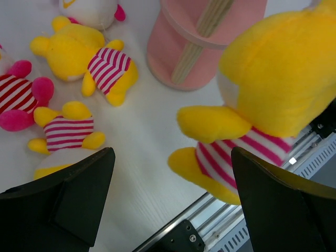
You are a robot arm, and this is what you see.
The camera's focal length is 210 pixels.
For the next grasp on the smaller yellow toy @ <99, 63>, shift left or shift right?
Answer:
Left
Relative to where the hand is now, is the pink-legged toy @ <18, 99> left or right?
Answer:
Left
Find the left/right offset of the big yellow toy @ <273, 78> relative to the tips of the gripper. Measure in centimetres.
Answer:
Right: 6 cm
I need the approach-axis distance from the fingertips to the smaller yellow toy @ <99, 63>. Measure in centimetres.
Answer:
25 cm
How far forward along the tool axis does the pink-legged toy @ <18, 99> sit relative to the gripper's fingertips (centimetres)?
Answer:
18 cm
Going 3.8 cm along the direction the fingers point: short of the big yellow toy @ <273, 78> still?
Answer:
No
